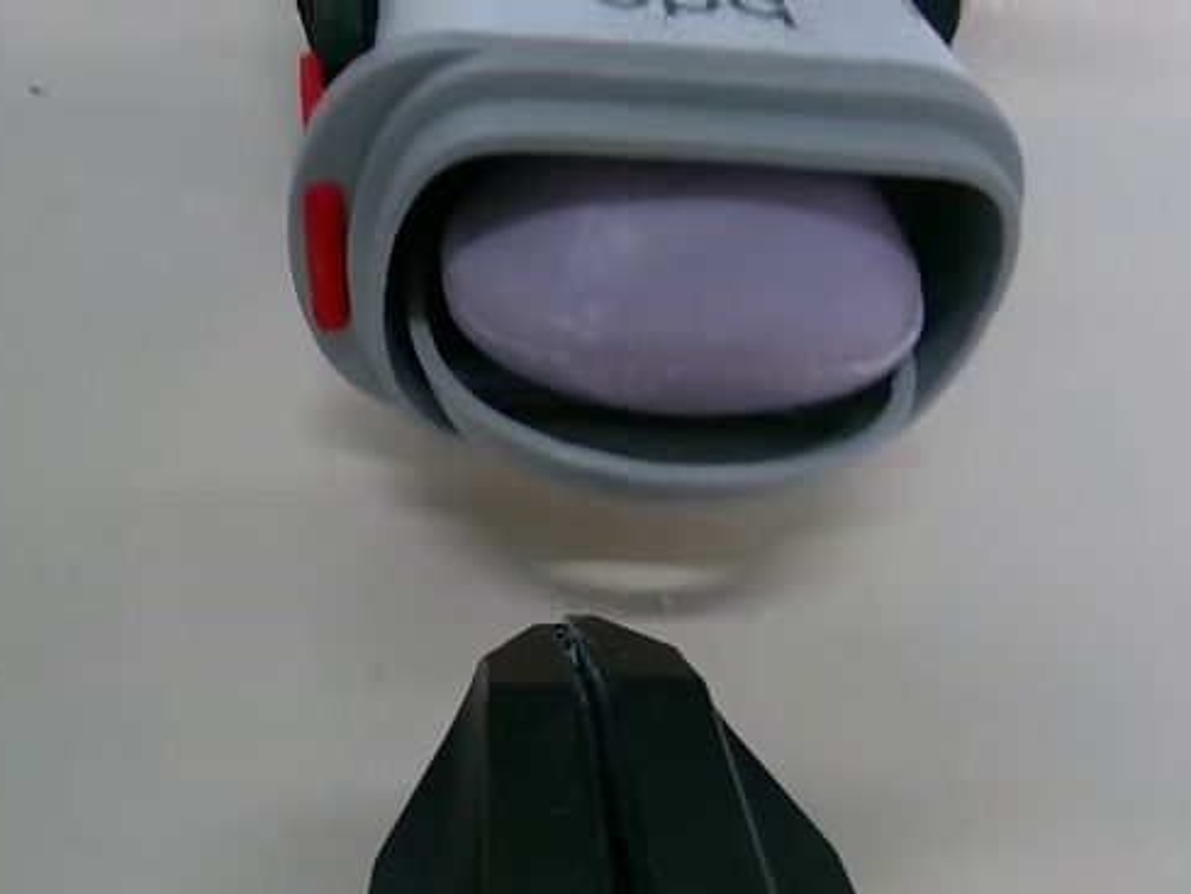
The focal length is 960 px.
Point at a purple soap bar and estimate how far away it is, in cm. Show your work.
Pixel: (632, 286)
Opposite edges: (444, 278), (921, 300)
Apparent size = √((921 - 444)² + (300 - 278)²) = 478 px
Actual size ≈ 4.8 cm
Depth = focal length × actual size / apparent size = 960 × 4.8 / 478 = 9.6 cm
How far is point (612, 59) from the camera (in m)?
0.085
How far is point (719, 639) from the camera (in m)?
0.120
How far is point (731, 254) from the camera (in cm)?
9.0
